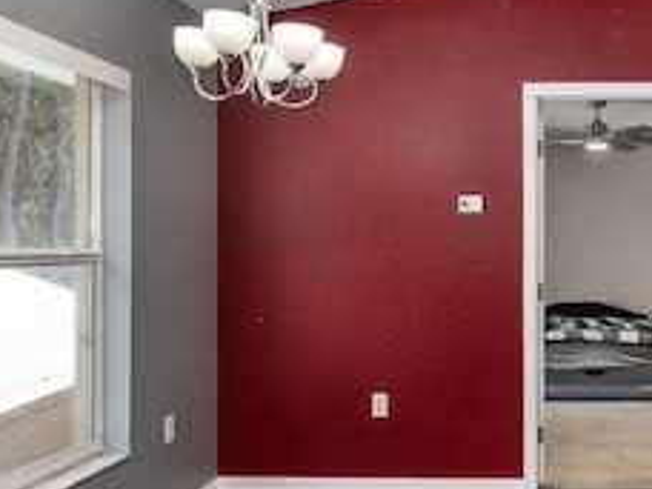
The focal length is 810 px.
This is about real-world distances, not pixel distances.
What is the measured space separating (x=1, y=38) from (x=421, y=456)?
2.58 meters

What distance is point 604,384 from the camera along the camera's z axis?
5.79 m

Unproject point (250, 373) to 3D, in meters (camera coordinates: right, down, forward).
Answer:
(-0.33, 0.66, 4.35)

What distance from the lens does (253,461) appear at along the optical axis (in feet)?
14.2

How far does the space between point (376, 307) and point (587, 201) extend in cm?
440

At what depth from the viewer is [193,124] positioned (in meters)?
4.15

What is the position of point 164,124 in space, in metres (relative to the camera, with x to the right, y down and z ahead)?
(-0.65, -0.53, 3.88)

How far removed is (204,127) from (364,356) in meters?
1.38

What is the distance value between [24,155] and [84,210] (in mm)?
420

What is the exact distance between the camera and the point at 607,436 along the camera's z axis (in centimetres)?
482

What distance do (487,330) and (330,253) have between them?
2.92ft

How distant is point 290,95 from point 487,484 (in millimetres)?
2195

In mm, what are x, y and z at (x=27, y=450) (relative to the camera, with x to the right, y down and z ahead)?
(-977, 719, 3180)

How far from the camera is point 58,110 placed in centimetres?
336

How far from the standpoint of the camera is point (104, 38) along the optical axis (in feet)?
11.2

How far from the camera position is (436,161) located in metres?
4.10

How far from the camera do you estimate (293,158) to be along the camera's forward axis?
429 centimetres

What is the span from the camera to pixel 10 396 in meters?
3.08
